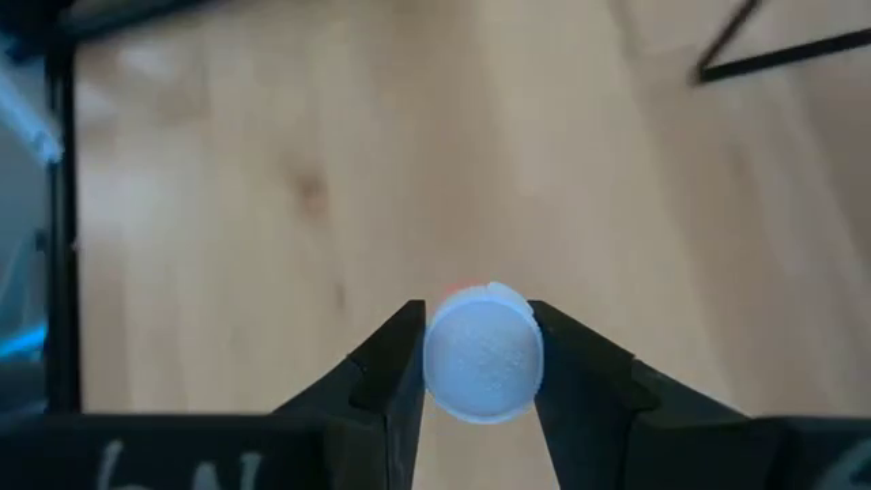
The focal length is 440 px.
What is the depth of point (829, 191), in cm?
27.1
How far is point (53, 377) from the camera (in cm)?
35.7
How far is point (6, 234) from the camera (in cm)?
38.6
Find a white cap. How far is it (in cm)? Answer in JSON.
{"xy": [482, 340], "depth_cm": 8.4}
